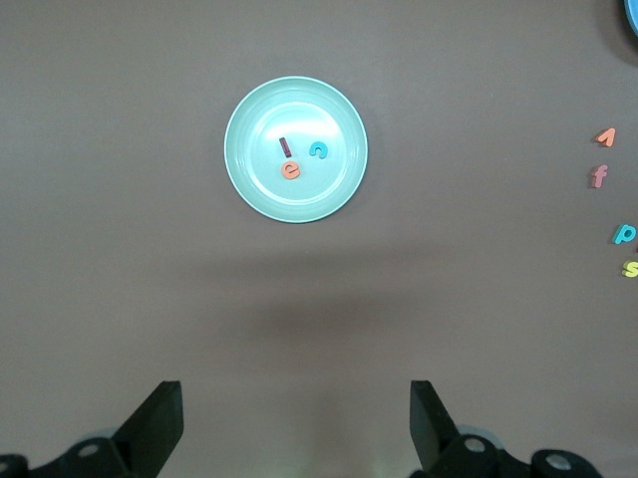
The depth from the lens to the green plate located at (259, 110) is 53.7 centimetres.
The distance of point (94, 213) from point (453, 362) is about 60.0 centimetres.
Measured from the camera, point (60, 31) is 52.1 centimetres away.
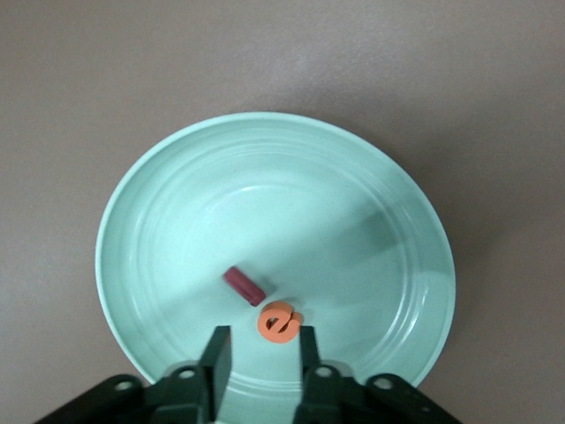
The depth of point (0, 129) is 20.2 centimetres.
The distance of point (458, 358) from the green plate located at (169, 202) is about 19.9 centimetres.
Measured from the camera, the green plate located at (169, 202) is 19.6 centimetres away.
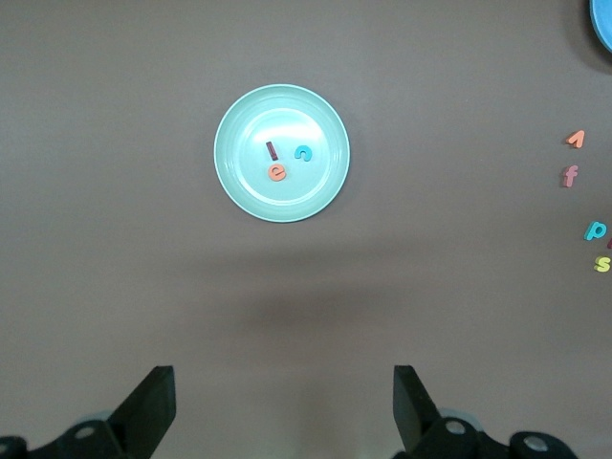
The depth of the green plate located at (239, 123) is 54.6 centimetres.
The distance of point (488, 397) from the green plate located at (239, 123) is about 61.4 centimetres.
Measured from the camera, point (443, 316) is 61.0 centimetres away.
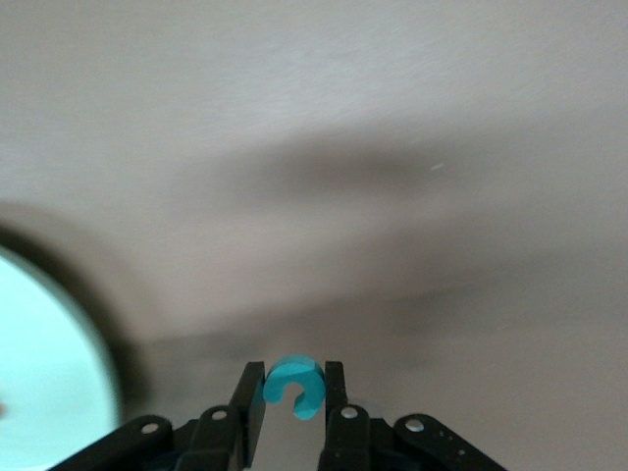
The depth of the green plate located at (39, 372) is 22.3 centimetres.
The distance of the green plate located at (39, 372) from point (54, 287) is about 7.3 centimetres.
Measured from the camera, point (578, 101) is 16.5 centimetres away.
